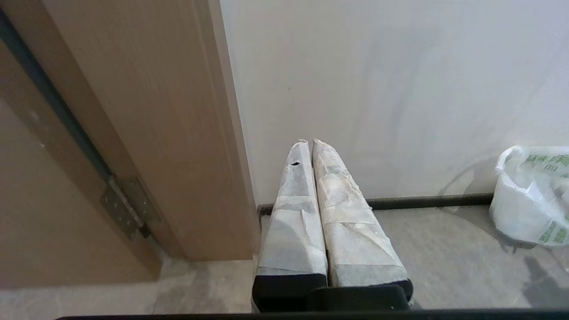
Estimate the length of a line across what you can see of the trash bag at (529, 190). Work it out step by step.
Physical size ≈ 25.9 cm
Edges: (529, 146), (529, 244)
Size in pixels = 244 - 146 = 98 px
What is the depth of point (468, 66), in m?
0.589
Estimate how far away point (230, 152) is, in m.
0.526
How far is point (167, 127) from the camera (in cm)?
47.9
